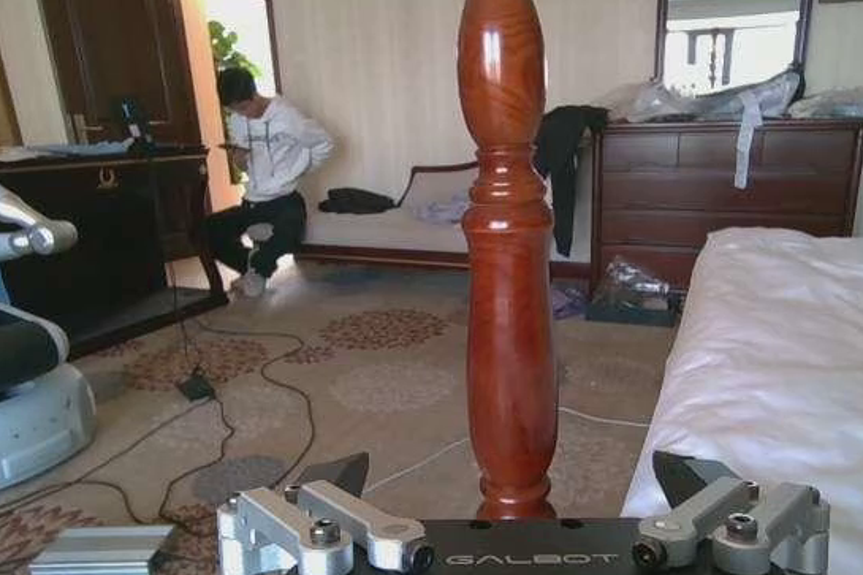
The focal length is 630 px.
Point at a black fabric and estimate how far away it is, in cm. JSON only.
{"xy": [344, 198], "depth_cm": 387.4}
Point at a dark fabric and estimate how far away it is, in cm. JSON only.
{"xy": [284, 211], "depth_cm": 343.1}
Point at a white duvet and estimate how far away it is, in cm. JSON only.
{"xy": [827, 365], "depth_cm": 73.4}
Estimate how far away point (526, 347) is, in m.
0.619
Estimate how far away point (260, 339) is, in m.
2.804
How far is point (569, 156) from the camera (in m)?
2.745
